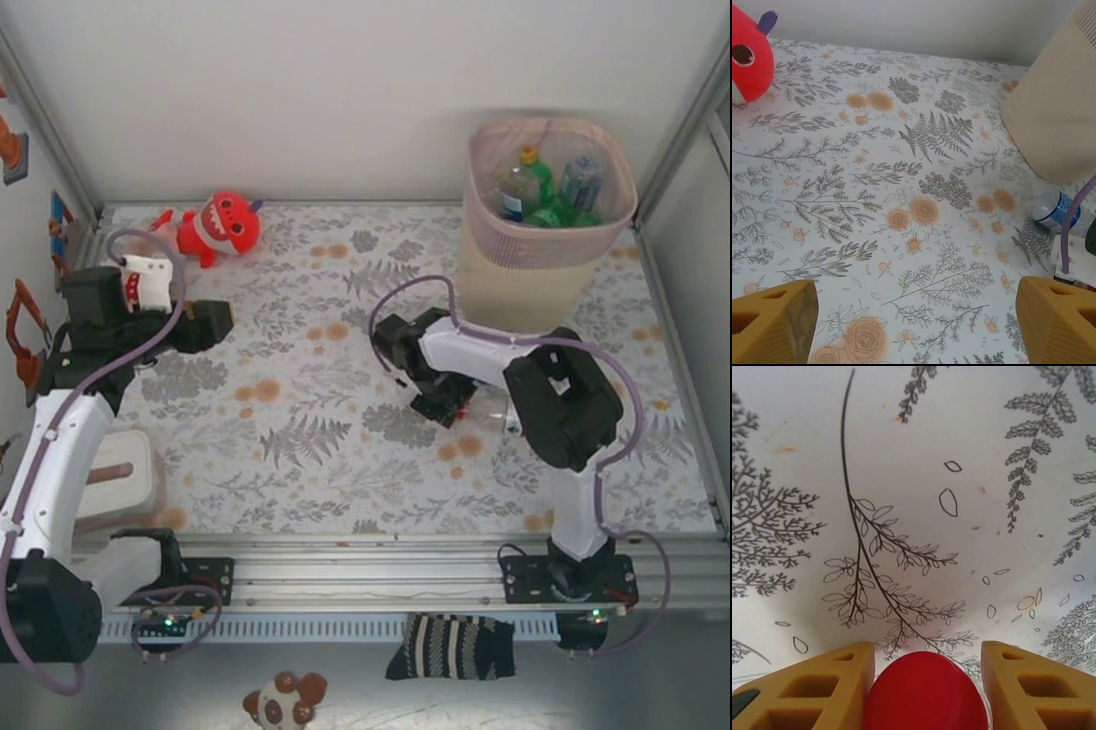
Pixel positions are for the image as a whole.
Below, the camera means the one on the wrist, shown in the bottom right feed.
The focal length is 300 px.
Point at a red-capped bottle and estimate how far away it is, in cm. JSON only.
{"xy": [925, 699], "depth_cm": 7.4}
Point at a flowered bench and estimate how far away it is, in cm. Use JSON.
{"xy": [911, 466], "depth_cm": 6.1}
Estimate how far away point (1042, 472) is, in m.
0.073
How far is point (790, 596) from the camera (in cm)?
7.3
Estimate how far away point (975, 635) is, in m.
0.114
